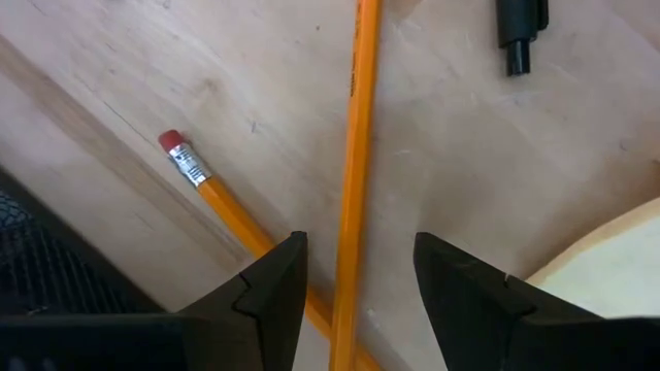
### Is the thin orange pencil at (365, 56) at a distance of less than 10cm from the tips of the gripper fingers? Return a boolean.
True

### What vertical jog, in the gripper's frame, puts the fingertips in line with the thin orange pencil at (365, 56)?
5.9cm up

